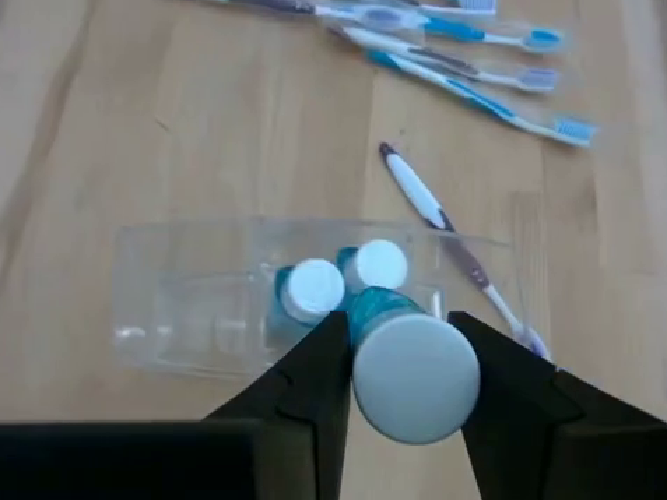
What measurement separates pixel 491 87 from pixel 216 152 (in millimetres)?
217

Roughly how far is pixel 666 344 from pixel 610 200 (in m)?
0.12

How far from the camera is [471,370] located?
0.08 m

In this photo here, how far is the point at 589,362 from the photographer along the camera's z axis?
0.30 meters

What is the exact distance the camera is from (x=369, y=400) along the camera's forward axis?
0.251 feet

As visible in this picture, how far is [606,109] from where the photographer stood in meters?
0.37

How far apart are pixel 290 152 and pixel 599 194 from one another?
0.794 ft

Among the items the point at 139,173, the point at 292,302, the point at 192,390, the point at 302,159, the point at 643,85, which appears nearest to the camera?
the point at 292,302

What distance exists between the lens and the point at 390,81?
0.33 m

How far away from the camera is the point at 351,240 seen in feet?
0.94

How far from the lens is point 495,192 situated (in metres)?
0.32

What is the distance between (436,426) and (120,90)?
28.2cm

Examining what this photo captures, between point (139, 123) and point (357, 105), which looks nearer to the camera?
point (139, 123)

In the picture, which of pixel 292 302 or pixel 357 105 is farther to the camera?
pixel 357 105

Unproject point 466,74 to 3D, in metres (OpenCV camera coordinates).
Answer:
(0.103, -0.135, 0.341)

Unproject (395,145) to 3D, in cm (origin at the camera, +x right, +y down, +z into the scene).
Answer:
(4.3, -7.3, 31.3)

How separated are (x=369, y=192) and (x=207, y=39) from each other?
0.15 m

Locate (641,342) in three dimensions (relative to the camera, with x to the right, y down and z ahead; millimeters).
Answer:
(224, 68, 314)

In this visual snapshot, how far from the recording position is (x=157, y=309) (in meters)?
0.25

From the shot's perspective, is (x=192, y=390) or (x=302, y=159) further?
(x=302, y=159)

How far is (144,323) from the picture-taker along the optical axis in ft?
0.81

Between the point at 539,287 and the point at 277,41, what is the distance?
0.822 feet

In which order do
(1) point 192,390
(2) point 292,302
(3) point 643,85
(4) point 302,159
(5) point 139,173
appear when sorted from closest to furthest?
(2) point 292,302, (1) point 192,390, (5) point 139,173, (4) point 302,159, (3) point 643,85
